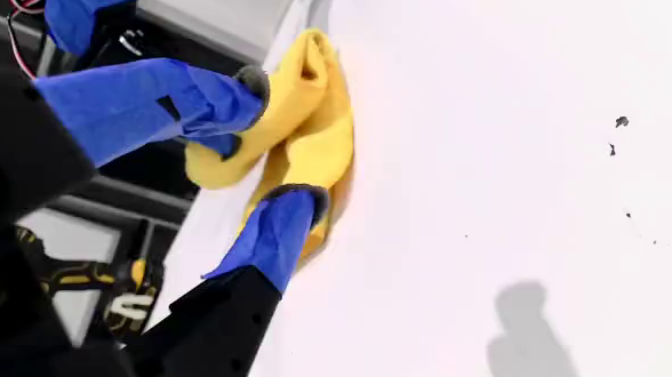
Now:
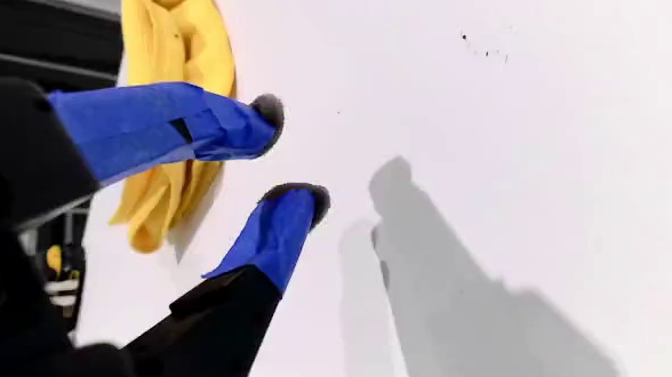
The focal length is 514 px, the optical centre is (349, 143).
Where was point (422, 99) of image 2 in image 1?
[568, 262]
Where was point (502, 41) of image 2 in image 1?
[671, 234]
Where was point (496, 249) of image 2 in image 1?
out of view
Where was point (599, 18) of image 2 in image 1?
out of view
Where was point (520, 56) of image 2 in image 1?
out of view
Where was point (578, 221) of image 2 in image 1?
out of view
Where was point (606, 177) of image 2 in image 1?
out of view
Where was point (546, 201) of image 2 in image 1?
out of view
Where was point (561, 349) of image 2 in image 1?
out of view
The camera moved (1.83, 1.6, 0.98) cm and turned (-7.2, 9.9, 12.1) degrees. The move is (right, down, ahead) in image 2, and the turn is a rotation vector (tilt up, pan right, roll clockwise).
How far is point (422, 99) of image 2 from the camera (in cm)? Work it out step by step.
Same point in image 1: (568, 262)
Lens distortion: small
With the camera's turn undone = (568, 262) rotated by (7.2, -9.9, -12.1) degrees = (479, 155)
Shift in x = 479 - 422 = 57 px
Pixels from centre = 479 - 349 = 130 px
Depth = (focal length * move right - pixels from centre * move ahead) / shift = (514 * 1.83 - 130 * 0.98) / 57 = (940.62 - 127.4) / 57 = 813.22 / 57 = 14.3 cm
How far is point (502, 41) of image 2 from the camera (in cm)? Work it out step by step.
Same point in image 1: (671, 234)
Lens distortion: small
With the camera's turn undone = (671, 234) rotated by (7.2, -9.9, -12.1) degrees = (561, 110)
Shift in y = 110 - 41 = 69 px
Pixels from centre = 110 - 143 = -33 px
Depth = (focal length * move down - pixels from centre * move ahead) / shift = (514 * 1.6 - (-33) * 0.98) / 69 = (822.4 - (-32.34)) / 69 = 854.74 / 69 = 12.4 cm
